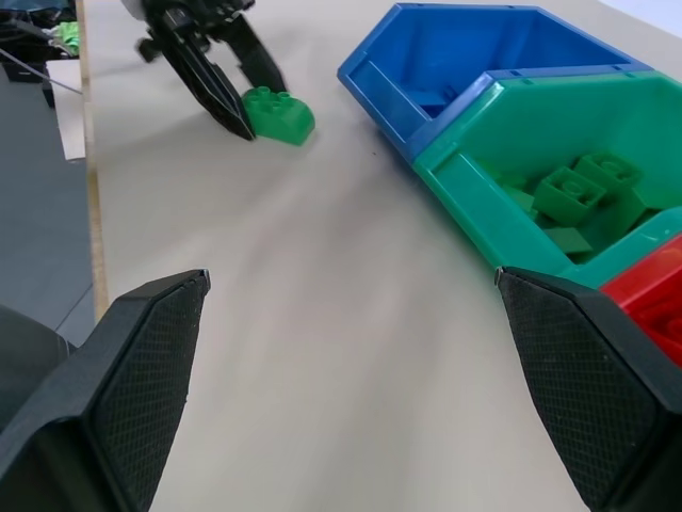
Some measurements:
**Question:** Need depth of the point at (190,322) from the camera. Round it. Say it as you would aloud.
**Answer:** nine centimetres

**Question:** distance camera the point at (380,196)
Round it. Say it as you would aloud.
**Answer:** twenty-seven centimetres

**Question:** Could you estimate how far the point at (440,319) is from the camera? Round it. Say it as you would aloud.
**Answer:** twenty-one centimetres

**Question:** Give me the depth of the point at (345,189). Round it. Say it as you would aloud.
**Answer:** twenty-eight centimetres

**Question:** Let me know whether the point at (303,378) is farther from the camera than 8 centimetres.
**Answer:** yes

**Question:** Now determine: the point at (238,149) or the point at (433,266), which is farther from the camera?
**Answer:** the point at (238,149)

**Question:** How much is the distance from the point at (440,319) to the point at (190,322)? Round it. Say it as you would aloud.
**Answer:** fifteen centimetres

